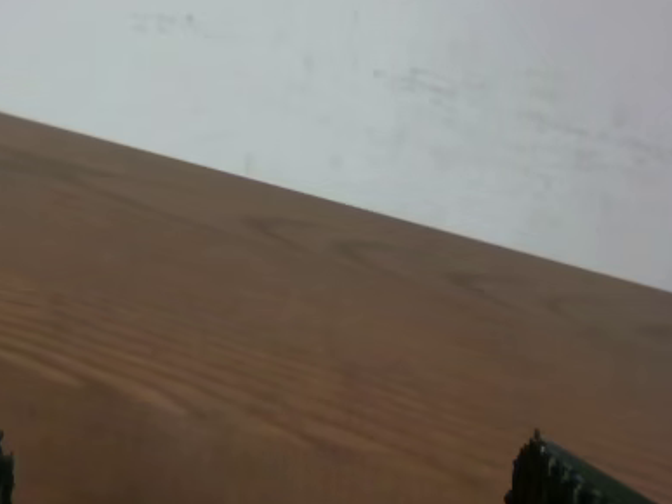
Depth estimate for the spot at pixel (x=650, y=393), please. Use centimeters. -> 47.8 cm from the camera.
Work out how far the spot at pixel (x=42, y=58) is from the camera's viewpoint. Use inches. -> The spot at pixel (x=42, y=58) sits about 21.8 in away.
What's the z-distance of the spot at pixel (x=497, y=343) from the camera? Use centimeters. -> Estimated at 47.3 cm.
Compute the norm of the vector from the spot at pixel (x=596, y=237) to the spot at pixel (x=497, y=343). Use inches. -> Somewhere around 9.8 in.
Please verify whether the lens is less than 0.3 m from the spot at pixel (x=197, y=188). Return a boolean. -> False
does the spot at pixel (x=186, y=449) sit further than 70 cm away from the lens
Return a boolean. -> False
